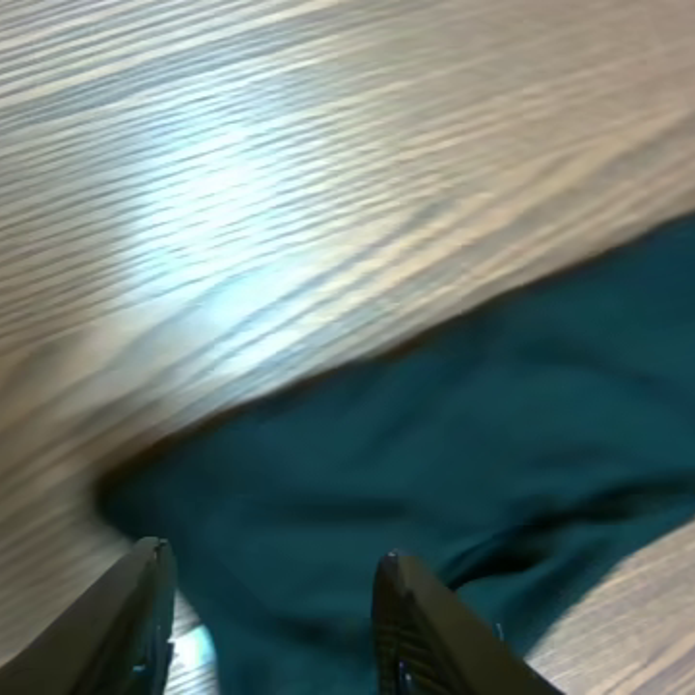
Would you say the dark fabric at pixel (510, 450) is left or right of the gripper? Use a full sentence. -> The dark fabric at pixel (510, 450) lies to the gripper's right.
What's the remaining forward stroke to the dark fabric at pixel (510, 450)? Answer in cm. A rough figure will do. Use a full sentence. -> Looking down the gripper's axis, the fingertips are behind the dark fabric at pixel (510, 450) by 19 centimetres.
